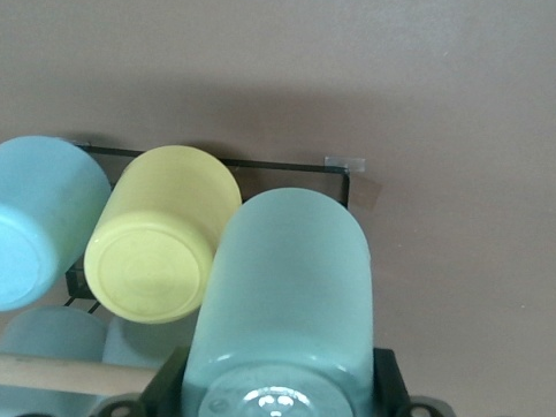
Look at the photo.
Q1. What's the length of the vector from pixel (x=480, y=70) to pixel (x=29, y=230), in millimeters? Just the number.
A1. 293

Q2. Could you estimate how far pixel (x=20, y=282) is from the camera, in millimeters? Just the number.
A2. 223

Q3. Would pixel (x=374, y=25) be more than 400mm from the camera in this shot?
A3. No.

